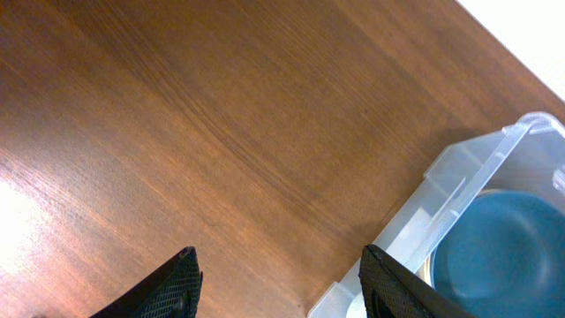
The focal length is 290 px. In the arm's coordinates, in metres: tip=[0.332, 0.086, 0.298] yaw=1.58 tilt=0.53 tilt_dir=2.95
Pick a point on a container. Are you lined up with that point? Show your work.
Container: at (465, 172)
Spot straight below the gripper: (256, 198)
Error right in the picture ~ 0.240 m
Error up in the picture ~ 0.038 m
Picture right, in the arm's axes = (cos(yaw), sin(yaw)) = (cos(1.58), sin(1.58)) = (-0.009, 1.000)
Picture up, in the arm's axes = (-sin(yaw), cos(yaw)) = (-1.000, -0.009)
Move = error right * picture right + error up * picture up = 0.240 * (-0.009, 1.000) + 0.038 * (-1.000, -0.009) = (-0.040, 0.240) m
Target = tip + move = (0.332, 0.086) + (-0.040, 0.240) = (0.292, 0.326) m
Distance to move = sqrt((-0.040)**2 + 0.240**2) = 0.243 m
Lined up (within 0.02 m)? 0.243 >= 0.02, so no
